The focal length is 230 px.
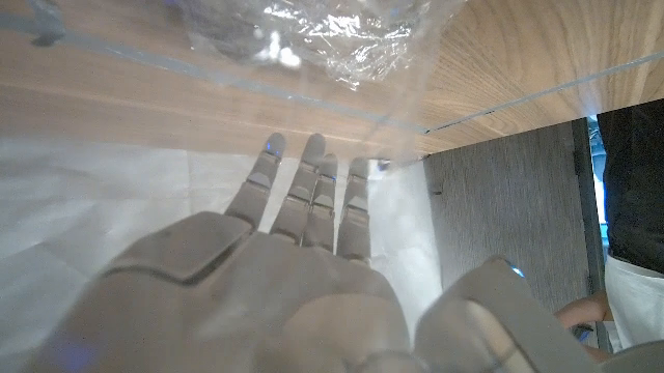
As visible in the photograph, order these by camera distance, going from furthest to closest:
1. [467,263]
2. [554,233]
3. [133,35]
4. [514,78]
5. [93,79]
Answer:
[467,263]
[554,233]
[514,78]
[93,79]
[133,35]

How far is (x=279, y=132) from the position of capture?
360 millimetres

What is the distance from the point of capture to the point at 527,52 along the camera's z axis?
0.684 feet

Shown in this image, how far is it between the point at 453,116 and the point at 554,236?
4.980 ft

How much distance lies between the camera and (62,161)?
1.051 feet

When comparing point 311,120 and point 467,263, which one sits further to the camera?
point 467,263

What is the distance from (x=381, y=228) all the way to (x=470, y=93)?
46.0 cm

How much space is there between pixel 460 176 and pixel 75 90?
193.1 centimetres

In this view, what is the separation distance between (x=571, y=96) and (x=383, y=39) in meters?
0.324

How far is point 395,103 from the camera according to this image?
0.291 metres

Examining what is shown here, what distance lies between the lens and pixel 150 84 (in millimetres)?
208

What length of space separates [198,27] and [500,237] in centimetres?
188.2

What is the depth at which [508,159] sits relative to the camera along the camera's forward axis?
1.498 meters

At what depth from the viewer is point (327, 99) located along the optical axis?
0.879 feet

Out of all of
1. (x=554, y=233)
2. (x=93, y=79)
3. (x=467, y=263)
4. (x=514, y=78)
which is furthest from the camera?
(x=467, y=263)

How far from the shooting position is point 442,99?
29.3cm

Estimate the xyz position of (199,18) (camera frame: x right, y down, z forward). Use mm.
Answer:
(-85, -102, 143)

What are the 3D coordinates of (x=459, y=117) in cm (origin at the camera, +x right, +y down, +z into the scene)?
(19.5, -11.3, 36.6)

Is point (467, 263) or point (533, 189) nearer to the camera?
point (533, 189)

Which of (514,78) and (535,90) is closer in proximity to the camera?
(514,78)

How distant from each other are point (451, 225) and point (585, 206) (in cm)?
73.0

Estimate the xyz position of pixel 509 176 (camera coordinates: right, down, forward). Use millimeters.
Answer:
(1128, -109, 1500)

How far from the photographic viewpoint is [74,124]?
27.7cm
